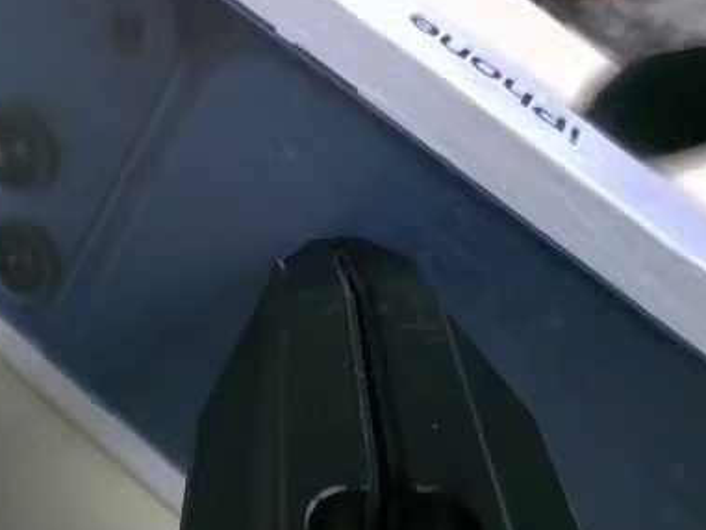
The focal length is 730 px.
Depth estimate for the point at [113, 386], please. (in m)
~0.127 m.
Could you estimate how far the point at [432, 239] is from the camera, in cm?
~10.3 cm.
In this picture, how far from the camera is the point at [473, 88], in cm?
~9.4 cm.
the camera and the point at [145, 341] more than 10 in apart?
No.
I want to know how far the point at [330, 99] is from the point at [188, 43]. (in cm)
~2.2 cm.
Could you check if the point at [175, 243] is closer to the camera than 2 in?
No.
